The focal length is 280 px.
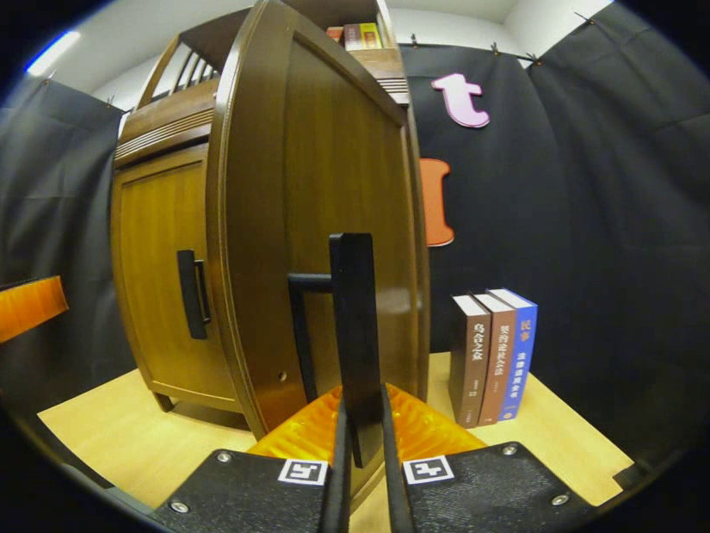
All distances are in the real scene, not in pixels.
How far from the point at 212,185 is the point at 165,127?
421mm

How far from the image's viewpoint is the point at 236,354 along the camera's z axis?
12.8 centimetres

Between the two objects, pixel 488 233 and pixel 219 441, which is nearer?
pixel 219 441

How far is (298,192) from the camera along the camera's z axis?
17.0 cm

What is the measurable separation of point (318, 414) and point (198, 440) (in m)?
0.513

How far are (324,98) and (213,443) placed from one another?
0.645m

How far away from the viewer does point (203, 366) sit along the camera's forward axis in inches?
15.58

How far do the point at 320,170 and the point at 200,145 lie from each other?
0.306 metres

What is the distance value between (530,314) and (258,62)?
49.7 centimetres

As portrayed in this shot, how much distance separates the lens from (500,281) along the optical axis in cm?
82.9

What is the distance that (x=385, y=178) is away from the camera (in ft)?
0.938

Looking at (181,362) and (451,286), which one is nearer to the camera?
(181,362)

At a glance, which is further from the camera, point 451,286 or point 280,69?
point 451,286

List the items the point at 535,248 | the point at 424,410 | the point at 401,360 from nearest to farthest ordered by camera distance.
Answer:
1. the point at 424,410
2. the point at 401,360
3. the point at 535,248

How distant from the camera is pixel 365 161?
0.246 meters

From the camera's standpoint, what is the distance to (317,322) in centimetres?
18.1

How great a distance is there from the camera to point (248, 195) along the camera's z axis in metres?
0.134

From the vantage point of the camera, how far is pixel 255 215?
0.140m

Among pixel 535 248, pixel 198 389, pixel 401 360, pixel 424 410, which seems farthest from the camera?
pixel 535 248

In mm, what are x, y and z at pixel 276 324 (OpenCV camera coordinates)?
(-45, 38, 152)

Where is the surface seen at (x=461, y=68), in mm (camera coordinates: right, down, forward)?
(420, -874, 750)

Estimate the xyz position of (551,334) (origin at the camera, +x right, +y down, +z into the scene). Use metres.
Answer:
(0.732, 0.294, 0.813)

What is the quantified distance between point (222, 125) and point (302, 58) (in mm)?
115
